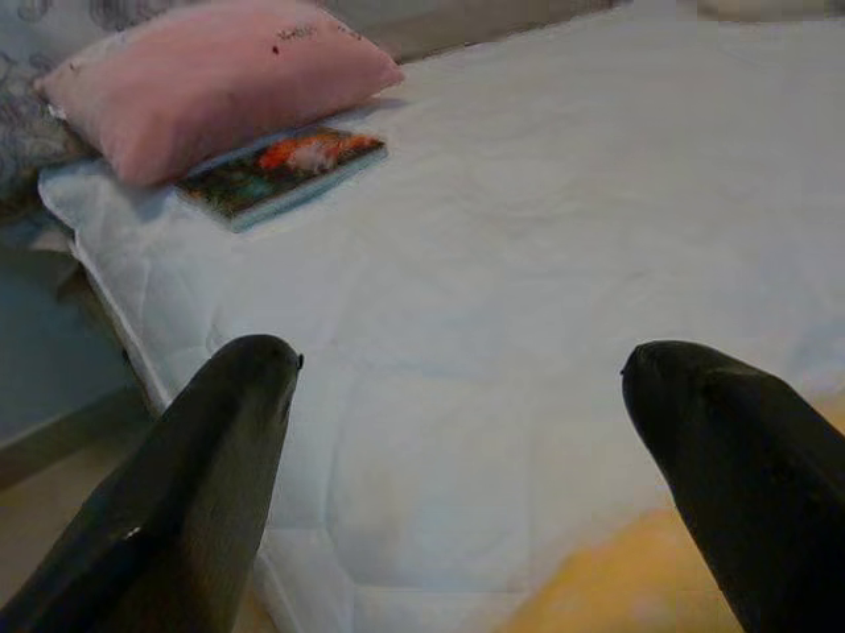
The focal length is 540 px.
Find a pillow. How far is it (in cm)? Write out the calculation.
Location: (203, 79)
Edge pixels: (80, 131), (343, 25)
Span in pixels = sqrt((343 - 80)^2 + (131 - 25)^2) = 284 px
Actual span ≈ 34.0 cm
Distance = focal length * actual span / span in pixels = 540 * 34.0 / 284 = 64.6 cm
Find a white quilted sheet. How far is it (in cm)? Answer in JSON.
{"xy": [605, 183], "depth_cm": 52.4}
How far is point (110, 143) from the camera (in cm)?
56.3
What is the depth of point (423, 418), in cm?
31.1
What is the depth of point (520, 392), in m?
0.317
